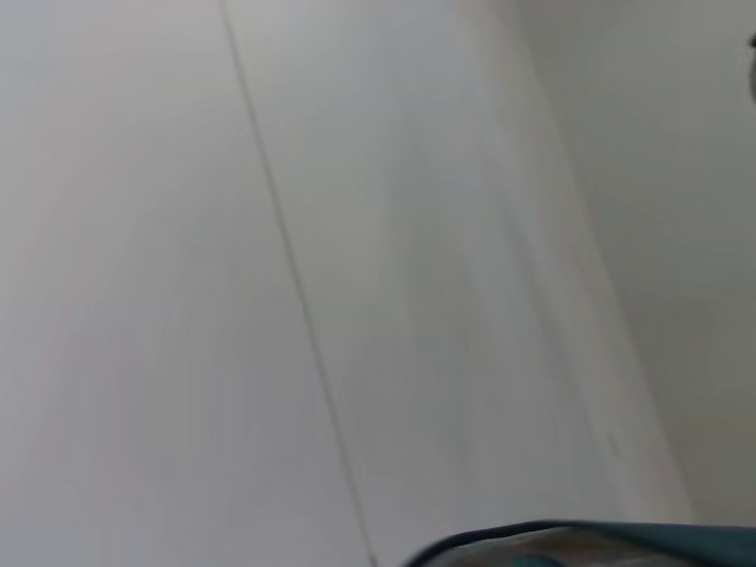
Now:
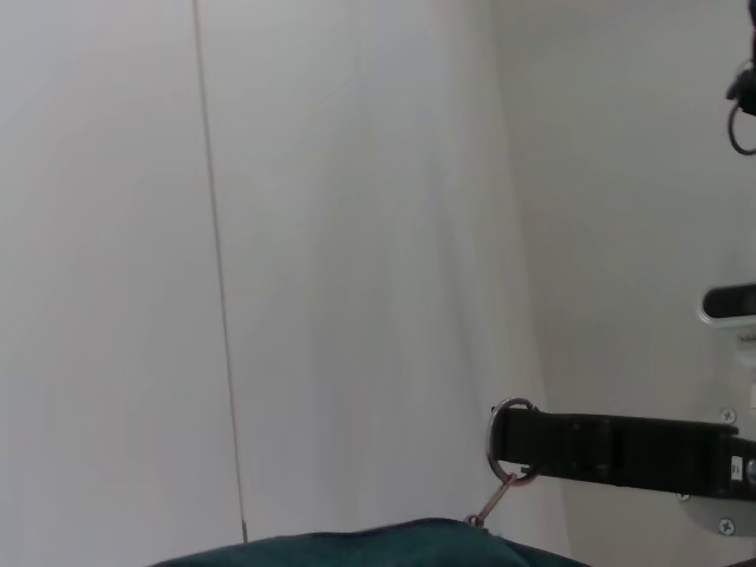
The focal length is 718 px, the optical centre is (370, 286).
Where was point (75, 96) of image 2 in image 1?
[157, 176]
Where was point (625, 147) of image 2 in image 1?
[692, 120]
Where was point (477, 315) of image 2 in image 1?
[566, 317]
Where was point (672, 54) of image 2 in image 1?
[726, 20]
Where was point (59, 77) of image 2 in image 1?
[141, 161]
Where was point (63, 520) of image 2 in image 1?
out of view
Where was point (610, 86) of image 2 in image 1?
[666, 63]
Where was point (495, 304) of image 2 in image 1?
[583, 302]
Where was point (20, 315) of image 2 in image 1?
[140, 389]
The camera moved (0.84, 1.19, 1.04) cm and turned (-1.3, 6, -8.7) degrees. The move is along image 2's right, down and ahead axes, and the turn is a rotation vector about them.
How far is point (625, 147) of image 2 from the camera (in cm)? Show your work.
In image 1: (692, 120)
Lens distortion: small
Without the rotation = (692, 120) rotated by (1.3, -6, 8.7) degrees = (628, 153)
Disparity in y = 153 - 147 = 6 px, too small to triangulate
Estimated depth ≈ 144.3 cm
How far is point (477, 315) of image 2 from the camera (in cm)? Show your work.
In image 1: (566, 317)
Lens distortion: small
Without the rotation = (566, 317) rotated by (1.3, -6, 8.7) degrees = (482, 323)
Disparity in y = 323 - 315 = 8 px, too small to triangulate
Estimated depth ≈ 117.2 cm
